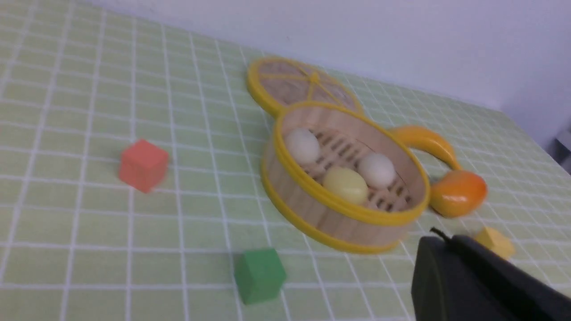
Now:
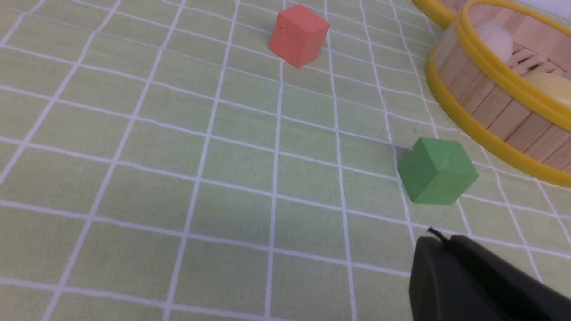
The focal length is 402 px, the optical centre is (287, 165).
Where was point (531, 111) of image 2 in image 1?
[326, 207]
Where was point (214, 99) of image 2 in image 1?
[70, 246]
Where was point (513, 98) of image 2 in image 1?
[313, 198]
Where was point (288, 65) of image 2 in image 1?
[137, 192]
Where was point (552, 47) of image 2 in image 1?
[357, 132]
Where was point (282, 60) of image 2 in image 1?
[131, 188]
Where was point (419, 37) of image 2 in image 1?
[256, 133]
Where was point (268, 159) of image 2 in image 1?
[121, 297]
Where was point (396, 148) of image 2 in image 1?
[233, 255]
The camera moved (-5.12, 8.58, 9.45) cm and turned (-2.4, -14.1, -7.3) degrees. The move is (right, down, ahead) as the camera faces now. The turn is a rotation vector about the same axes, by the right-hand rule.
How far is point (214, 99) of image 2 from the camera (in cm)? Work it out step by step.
Match in image 1: (70, 246)
Lens distortion: small
Without the rotation = (70, 246) rotated by (2.4, 14.1, 7.3) degrees = (179, 202)
Shift in y = 202 − 99 = 103 px
Pixels from centre = 202 − 165 = 37 px
Depth = (focal length × move down − pixels from centre × move ahead) ÷ shift = (402 × 8.58 − 37 × 9.45) ÷ 103 = (3449.16 − 349.65) ÷ 103 = 3099.51 ÷ 103 = 30.1 cm
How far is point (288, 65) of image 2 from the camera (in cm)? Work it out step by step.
Match in image 1: (137, 192)
Lens distortion: small
Without the rotation = (137, 192) rotated by (2.4, 14.1, 7.3) degrees = (241, 162)
Shift in y = 162 − 65 = 97 px
Pixels from centre = 162 − 165 = -3 px
Depth = (focal length × move down − pixels from centre × move ahead) ÷ shift = (402 × 8.58 − (-3) × 9.45) ÷ 97 = (3449.16 − (-28.35)) ÷ 97 = 3477.51 ÷ 97 = 35.9 cm
